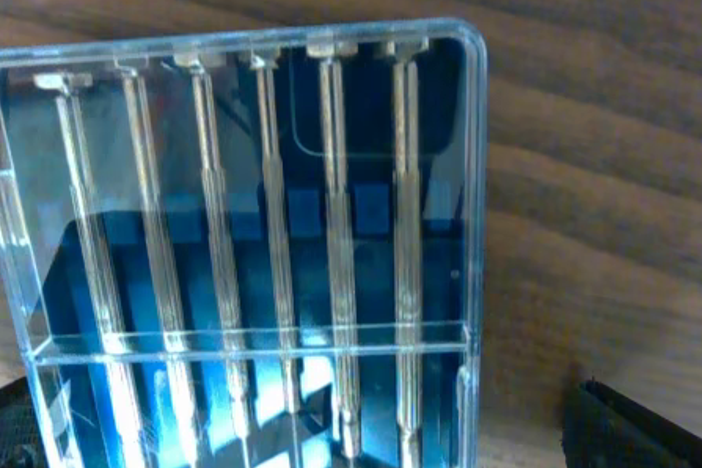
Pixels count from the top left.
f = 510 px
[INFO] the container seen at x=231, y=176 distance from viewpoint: 8 cm
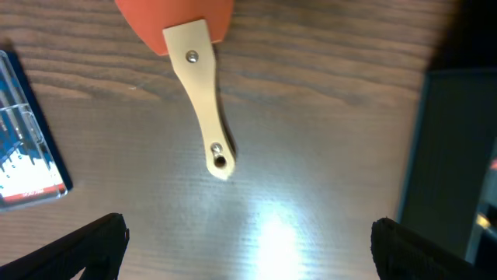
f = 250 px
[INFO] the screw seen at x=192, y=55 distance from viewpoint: 20 cm
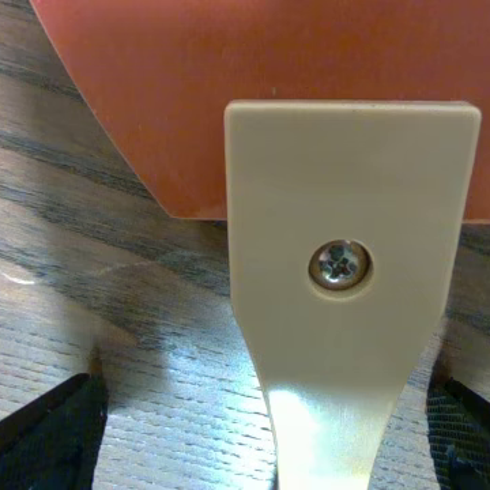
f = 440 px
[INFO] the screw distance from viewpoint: 7 cm
